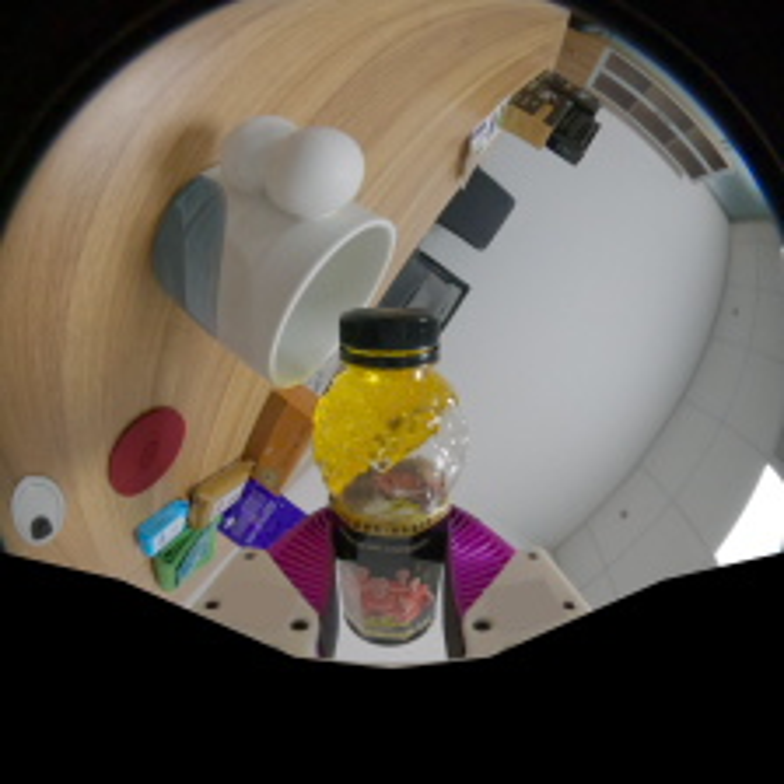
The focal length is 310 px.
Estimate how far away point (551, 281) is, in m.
1.450
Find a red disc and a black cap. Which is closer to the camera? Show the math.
Red disc: pixel (145, 449), depth ≈ 17.0 cm
Black cap: pixel (386, 341), depth ≈ 9.4 cm
Depths: 9.4 < 17.0
Closer to the camera: black cap
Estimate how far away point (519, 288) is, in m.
1.492
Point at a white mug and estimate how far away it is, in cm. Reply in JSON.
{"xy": [327, 278], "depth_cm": 16.4}
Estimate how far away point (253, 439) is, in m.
0.398
